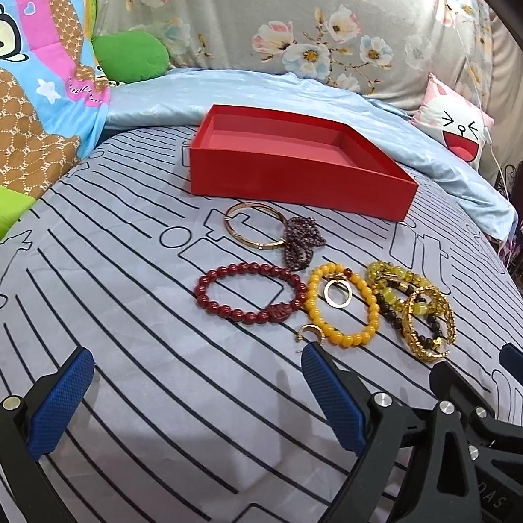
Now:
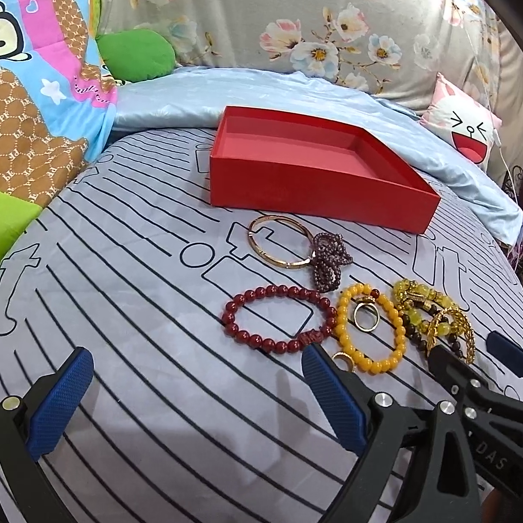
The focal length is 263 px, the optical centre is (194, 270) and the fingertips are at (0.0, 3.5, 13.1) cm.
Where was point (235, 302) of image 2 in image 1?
[207, 277]
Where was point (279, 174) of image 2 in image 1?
[257, 165]
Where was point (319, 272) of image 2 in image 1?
[291, 252]
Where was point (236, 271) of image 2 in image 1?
[211, 251]
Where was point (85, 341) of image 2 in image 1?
[69, 314]
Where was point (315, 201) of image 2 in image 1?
[292, 190]
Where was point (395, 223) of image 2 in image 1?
[373, 210]
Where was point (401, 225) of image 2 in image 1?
[378, 212]
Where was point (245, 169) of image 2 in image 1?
[222, 160]
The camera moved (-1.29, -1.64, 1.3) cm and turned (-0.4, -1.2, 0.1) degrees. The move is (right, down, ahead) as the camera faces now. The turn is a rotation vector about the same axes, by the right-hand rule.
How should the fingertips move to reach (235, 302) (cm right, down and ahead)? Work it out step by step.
In image 1: (207, 277)
Lens distortion: small
Without the rotation = (207, 277) rotated by (0.4, 1.2, -0.1) degrees = (213, 275)
Shift in y = 275 − 302 = -27 px
Pixels from centre = 275 − 270 = 5 px
Depth = (focal length × move down − pixels from centre × move ahead) / shift = (263 × (-1.64) − 5 × 1.3) / (-27) = (-431.32 − 6.5) / (-27) = -437.82 / (-27) = 16.2 cm
Right of the camera = (x − centre x) × depth / focal length = (235 − 194) × 16.2 / 263 = 2.5 cm
Down from the camera = (y − centre y) × depth / focal length = (302 − 270) × 16.2 / 263 = 2.0 cm
From the fingertips = (right, down, depth) − fingertips = (2.5, 2.0, 16.2) − (0.0, 3.5, 13.1) = (2.5, -1.5, 3.1) cm
Would the fingertips close on that exact spot? no
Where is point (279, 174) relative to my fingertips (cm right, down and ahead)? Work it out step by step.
In image 1: (257, 165)
Lens distortion: too large to triangulate
Estimated depth ≈ 19.9 cm
Right of the camera ≈ 7.0 cm
Down from the camera ≈ -7.9 cm
From the fingertips = (right, down, depth) − fingertips = (7.0, -7.9, 19.9) − (0.0, 3.5, 13.1) = (7.0, -11.4, 6.8) cm
Would the fingertips close on that exact spot? no
